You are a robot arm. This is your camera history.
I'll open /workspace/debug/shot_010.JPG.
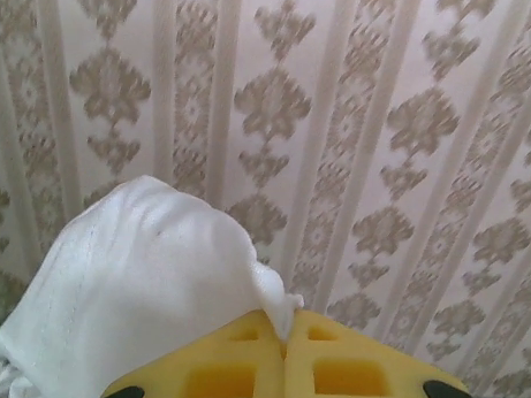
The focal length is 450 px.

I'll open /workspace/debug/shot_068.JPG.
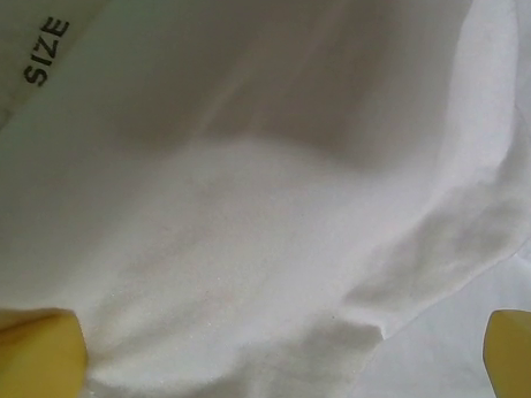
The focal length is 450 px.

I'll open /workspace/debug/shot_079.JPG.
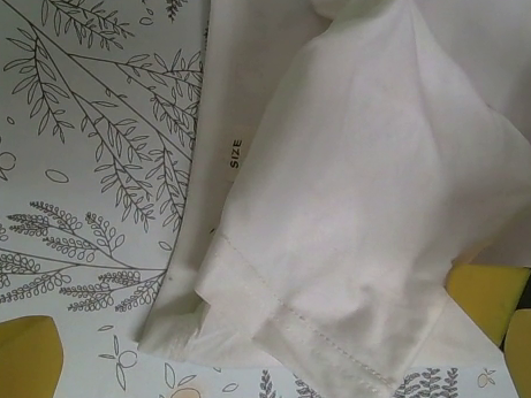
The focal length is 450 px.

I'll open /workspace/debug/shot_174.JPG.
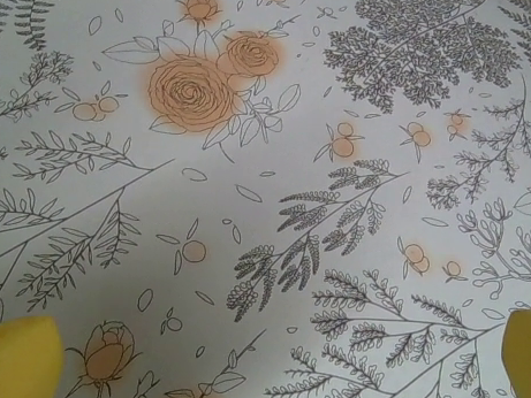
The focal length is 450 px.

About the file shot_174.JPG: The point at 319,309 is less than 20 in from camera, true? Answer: Yes.
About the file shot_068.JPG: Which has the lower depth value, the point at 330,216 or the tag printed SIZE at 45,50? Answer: The tag printed SIZE at 45,50.
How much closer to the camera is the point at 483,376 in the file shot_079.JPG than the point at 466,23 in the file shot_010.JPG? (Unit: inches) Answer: 3.5 in.
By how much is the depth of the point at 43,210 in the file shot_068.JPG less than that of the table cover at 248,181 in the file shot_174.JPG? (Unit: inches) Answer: 4.5 in.
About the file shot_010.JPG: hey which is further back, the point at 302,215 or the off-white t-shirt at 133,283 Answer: The point at 302,215.
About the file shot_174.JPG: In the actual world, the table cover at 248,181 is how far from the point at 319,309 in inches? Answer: Approximately 2.4 in.
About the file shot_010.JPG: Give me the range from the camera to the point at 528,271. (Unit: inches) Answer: Approximately 21.1 in.
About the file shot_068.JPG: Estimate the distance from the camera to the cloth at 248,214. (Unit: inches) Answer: Approximately 4.4 in.
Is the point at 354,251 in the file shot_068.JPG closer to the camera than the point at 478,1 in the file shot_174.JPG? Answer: Yes.
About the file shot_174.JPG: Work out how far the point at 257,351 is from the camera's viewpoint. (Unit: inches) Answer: Approximately 6.7 in.
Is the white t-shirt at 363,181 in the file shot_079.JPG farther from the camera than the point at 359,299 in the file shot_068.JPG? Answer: Yes.
